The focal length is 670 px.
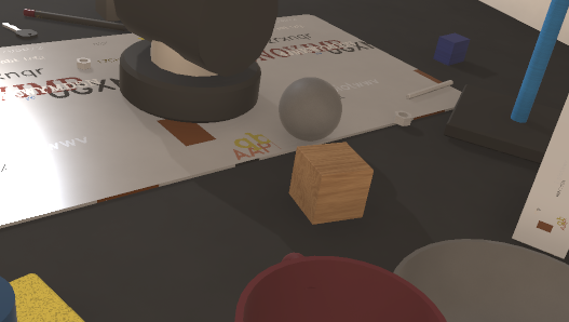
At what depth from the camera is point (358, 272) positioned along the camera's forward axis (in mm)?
300

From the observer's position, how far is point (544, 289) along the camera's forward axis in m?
0.437

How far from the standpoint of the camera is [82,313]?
15.30 inches

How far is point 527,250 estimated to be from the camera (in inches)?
17.43

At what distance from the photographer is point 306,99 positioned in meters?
0.575

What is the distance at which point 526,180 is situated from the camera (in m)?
0.609

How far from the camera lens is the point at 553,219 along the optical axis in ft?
1.639

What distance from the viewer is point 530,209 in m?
0.505

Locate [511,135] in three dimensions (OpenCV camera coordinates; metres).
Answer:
(0.218, -0.024, 0.648)

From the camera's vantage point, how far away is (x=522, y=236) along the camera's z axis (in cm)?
51.7
